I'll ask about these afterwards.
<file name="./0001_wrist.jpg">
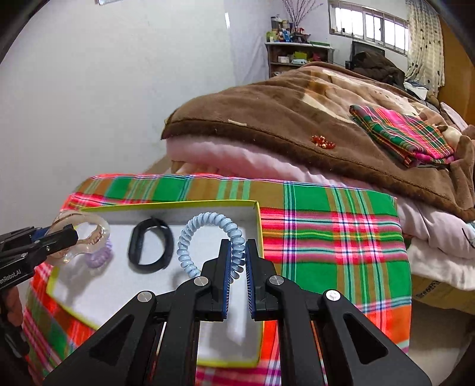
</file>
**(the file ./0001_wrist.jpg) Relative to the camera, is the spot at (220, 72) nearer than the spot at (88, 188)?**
no

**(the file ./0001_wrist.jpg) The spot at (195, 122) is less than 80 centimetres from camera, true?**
yes

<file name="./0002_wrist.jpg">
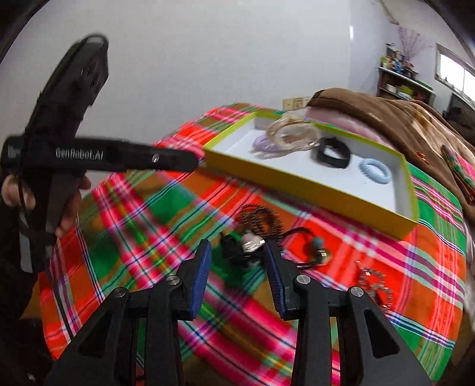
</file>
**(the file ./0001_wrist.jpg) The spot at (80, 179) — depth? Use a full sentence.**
The photo places the spot at (80, 179) at a depth of 66.9 centimetres.

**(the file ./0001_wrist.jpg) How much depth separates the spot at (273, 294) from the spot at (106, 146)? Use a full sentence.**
The difference in camera distance, the spot at (106, 146) minus the spot at (273, 294), is 67.4 centimetres.

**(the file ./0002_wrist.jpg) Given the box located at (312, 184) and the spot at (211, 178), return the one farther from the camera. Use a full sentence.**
Depth comparison of the box located at (312, 184) and the spot at (211, 178): the farther is the spot at (211, 178).

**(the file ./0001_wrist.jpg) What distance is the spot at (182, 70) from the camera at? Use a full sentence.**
Looking through the camera, the spot at (182, 70) is about 93.0 centimetres away.

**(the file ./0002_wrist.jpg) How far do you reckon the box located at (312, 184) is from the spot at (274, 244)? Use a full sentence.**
Going straight from the box located at (312, 184) to the spot at (274, 244) covers 9.0 centimetres.

